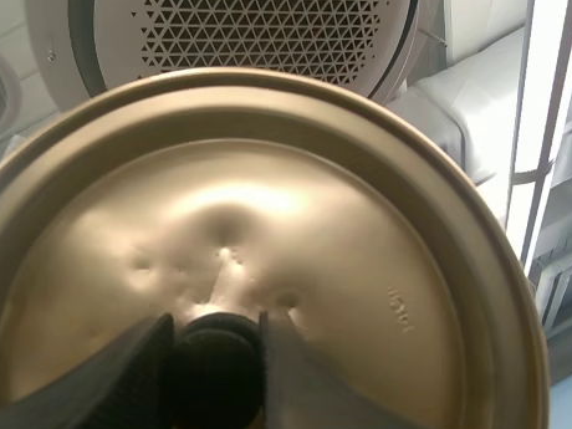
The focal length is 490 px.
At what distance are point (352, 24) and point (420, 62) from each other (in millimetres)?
933

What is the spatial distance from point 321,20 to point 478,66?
118.8 cm

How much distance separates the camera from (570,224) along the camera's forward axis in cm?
375.1

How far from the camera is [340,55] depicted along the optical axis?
1185 mm

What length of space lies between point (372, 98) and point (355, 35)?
234mm

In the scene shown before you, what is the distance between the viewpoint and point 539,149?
1.848 meters

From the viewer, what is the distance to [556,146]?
1.855m

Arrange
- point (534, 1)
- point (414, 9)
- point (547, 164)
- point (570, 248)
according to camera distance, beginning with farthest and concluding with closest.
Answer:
1. point (570, 248)
2. point (547, 164)
3. point (534, 1)
4. point (414, 9)

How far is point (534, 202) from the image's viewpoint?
2099 millimetres

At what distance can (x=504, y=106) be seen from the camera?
75.04 inches

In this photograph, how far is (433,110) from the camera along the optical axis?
1935mm

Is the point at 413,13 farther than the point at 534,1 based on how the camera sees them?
No

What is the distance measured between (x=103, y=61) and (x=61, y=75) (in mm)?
85

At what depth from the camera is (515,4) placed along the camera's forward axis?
77.43 inches

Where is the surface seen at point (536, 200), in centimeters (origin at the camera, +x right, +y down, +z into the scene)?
(108.2, -5.9, 209.7)

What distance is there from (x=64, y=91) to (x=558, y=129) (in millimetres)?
1672

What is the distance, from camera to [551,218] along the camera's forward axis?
3.615 m

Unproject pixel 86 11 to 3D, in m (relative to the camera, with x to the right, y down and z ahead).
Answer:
(-0.368, -0.374, 0.887)

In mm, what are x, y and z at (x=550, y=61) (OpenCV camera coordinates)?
(838, -486, 1546)

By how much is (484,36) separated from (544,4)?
59.7 cm

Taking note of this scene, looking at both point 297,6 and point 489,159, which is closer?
point 297,6

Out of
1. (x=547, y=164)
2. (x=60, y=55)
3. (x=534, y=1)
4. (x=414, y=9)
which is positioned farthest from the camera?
(x=547, y=164)

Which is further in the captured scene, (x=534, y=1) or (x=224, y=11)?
(x=534, y=1)
